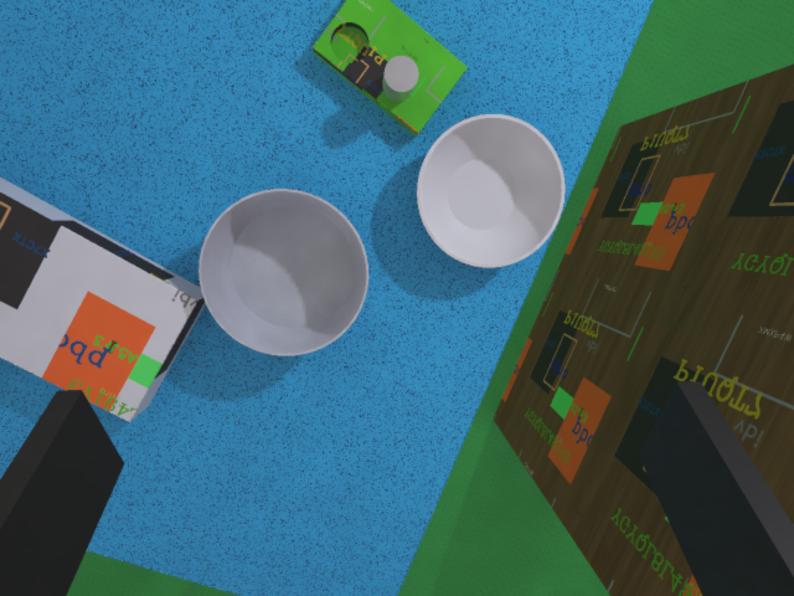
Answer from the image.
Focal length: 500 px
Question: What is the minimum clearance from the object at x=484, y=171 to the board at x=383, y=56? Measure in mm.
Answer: 17 millimeters

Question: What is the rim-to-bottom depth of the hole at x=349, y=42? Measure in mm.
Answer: 8 millimeters

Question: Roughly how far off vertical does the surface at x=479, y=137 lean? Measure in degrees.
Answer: 48 deg

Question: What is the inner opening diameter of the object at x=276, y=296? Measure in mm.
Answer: 110 millimeters

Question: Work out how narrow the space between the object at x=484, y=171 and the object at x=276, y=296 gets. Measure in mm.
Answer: 46 millimeters

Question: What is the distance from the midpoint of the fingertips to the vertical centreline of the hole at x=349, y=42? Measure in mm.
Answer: 159 millimeters

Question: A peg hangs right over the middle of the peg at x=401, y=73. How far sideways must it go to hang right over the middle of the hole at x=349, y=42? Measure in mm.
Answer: 43 millimeters

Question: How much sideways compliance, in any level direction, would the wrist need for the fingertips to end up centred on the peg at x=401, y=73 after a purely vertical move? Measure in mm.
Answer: 134 millimeters

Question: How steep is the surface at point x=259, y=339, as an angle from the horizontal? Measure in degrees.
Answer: 82 deg

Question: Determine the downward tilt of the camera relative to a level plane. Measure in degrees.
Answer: 80 deg

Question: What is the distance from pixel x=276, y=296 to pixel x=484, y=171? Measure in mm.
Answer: 185 millimeters

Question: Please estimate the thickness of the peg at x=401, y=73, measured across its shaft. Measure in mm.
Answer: 23 millimeters

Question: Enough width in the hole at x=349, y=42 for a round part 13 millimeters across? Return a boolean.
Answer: True

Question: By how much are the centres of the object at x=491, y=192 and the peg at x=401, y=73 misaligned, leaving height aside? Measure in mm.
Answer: 100 millimeters

